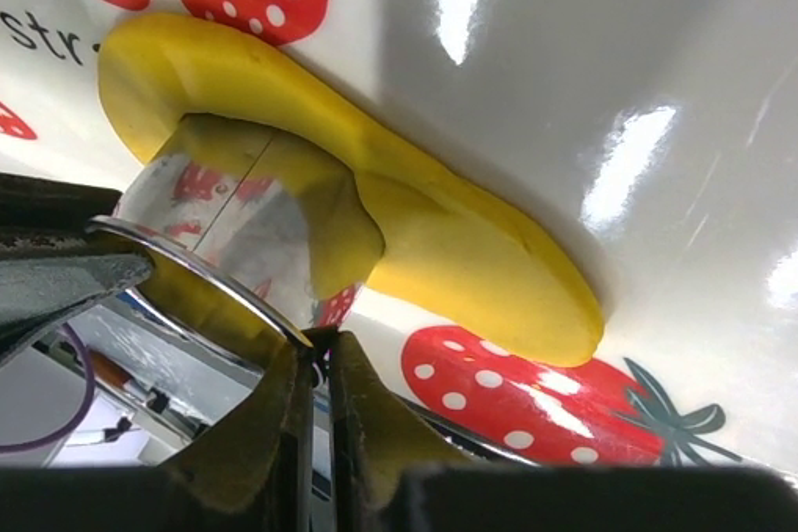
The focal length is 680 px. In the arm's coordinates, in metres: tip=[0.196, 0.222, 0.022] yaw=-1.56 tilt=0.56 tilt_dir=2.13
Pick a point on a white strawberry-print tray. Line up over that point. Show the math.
White strawberry-print tray: pixel (668, 47)
Going straight down, the gripper lands at: (354, 281)
Gap right in the image ≈ 0.031 m
Gap up in the image ≈ 0.084 m
Image right, in the arm's axes = (cos(yaw), sin(yaw)) = (cos(-1.56), sin(-1.56)) = (0.011, -1.000)
Image up, in the arm's axes = (-sin(yaw), cos(yaw)) = (1.000, 0.011)
Move = gap right · image right + gap up · image up = 0.031 · (0.011, -1.000) + 0.084 · (1.000, 0.011) = (0.084, -0.030) m
Target = tip + move = (0.196, 0.222) + (0.084, -0.030) = (0.280, 0.192) m
Length of the move = √(0.084² + (-0.030)²) = 0.089 m
Already lined up (within 0.02 m)? 0.089 ≥ 0.02, so no
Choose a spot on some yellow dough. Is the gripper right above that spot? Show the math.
Yellow dough: pixel (474, 262)
Going straight down, the gripper lands at: (354, 281)
Gap right in the image ≈ 0.022 m
Gap up in the image ≈ 0.024 m
Image right, in the arm's axes = (cos(yaw), sin(yaw)) = (cos(-1.56), sin(-1.56)) = (0.011, -1.000)
Image up, in the arm's axes = (-sin(yaw), cos(yaw)) = (1.000, 0.011)
Move = gap right · image right + gap up · image up = 0.022 · (0.011, -1.000) + 0.024 · (1.000, 0.011) = (0.024, -0.022) m
Target = tip + move = (0.196, 0.222) + (0.024, -0.022) = (0.220, 0.200) m
Length of the move = √(0.024² + (-0.022)²) = 0.033 m
Lined up (within 0.02 m)? 0.033 ≥ 0.02, so no
